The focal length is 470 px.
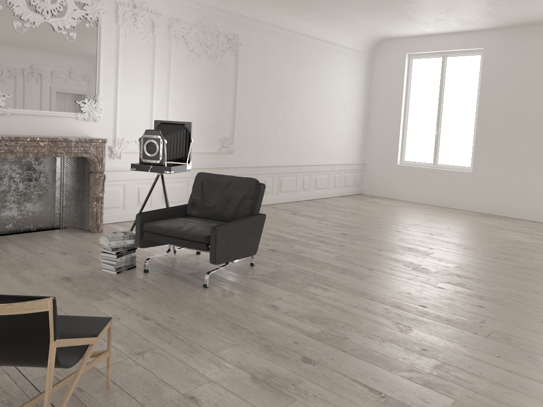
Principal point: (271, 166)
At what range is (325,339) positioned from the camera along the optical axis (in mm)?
3399

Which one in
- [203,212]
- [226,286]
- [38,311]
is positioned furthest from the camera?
[203,212]

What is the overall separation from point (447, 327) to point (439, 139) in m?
7.55

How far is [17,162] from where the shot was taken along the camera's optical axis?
588cm

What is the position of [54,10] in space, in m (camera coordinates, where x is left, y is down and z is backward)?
(2.75, -1.96, -5.93)

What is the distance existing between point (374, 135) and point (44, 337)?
34.0ft

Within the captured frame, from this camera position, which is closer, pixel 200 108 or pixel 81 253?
pixel 81 253

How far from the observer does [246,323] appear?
3.61 m

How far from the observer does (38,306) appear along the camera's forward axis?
187cm

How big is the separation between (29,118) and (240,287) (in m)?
3.53

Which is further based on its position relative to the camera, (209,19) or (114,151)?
(209,19)

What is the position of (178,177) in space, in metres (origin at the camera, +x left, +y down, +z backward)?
(1.50, 0.19, -7.57)

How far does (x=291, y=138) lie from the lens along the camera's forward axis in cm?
959

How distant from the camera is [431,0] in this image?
26.0 ft

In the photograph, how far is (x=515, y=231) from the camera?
8011mm

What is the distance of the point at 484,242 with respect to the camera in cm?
695

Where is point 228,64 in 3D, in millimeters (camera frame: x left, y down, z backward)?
(743, -1760, -8154)

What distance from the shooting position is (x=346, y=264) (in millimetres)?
5386

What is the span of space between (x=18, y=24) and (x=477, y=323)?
588cm

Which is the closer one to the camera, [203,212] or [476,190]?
[203,212]

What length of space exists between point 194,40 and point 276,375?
232 inches

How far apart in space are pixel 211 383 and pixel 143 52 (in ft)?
17.5

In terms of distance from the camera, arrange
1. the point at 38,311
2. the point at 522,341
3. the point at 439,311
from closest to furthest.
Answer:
the point at 38,311, the point at 522,341, the point at 439,311
